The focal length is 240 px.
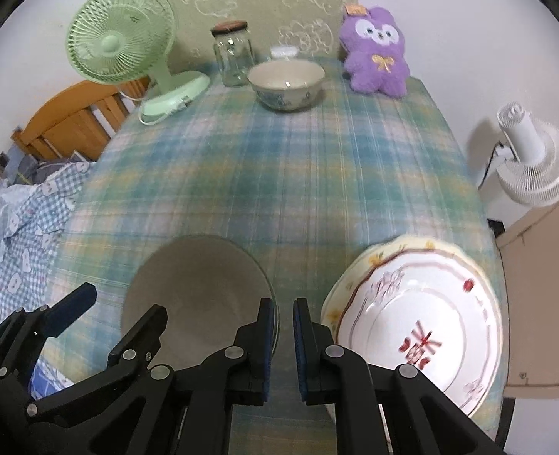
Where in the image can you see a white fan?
(534, 162)

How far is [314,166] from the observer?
12.26 inches

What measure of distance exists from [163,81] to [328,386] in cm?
58.7

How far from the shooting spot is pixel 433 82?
446 mm

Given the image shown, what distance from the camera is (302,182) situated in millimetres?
299

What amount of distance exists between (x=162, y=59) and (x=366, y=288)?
48.5 centimetres

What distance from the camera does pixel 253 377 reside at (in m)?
0.066

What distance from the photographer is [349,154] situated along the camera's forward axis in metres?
0.318

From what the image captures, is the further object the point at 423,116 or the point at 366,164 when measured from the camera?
the point at 423,116

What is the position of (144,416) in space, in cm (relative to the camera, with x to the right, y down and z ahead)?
(-3.7, 5.0, 4.1)

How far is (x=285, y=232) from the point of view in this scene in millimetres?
268

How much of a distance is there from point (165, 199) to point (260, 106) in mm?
233

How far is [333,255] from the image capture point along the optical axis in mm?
251

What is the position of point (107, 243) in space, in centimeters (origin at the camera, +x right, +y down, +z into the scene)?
(-25.7, 1.8, 28.6)

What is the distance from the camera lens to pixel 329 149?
12.78 inches

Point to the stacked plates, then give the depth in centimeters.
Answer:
(417, 328), 18.1 centimeters

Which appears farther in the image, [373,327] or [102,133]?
[102,133]

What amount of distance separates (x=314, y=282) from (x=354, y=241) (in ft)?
0.215

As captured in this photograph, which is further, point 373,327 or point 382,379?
point 373,327
